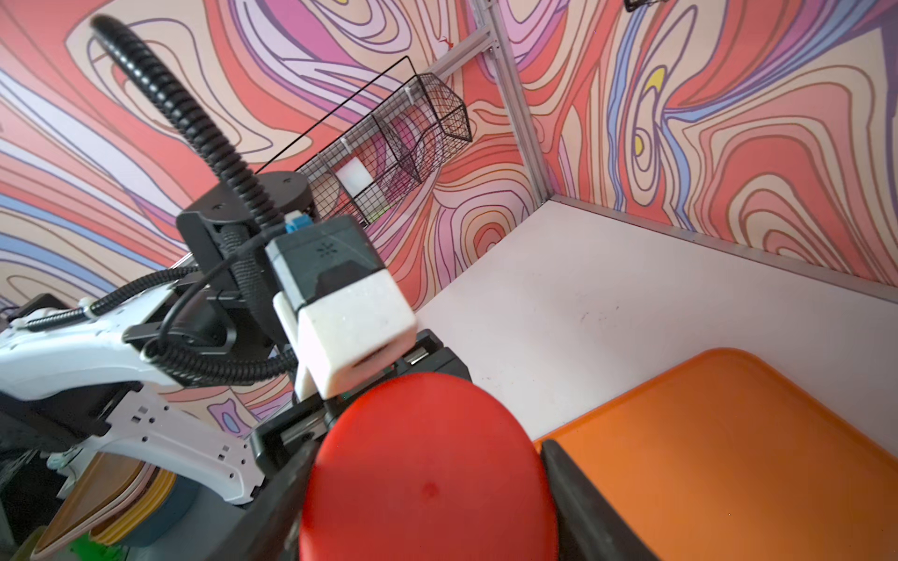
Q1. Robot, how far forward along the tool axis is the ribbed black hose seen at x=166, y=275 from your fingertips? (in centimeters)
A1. Around 16.8 centimeters to go.

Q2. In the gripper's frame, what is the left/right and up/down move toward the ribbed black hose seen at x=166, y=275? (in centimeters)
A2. Move 22.2 centimeters left and 2.4 centimeters down.

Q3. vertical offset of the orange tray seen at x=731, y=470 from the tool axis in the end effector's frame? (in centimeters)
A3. Go 22.2 centimeters down.

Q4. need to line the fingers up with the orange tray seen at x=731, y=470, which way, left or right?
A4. Right, judging by the image.

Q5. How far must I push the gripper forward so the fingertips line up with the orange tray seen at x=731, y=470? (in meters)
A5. About 0.149 meters.

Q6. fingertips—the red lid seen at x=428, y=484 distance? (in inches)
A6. Distance is 0.8 inches.

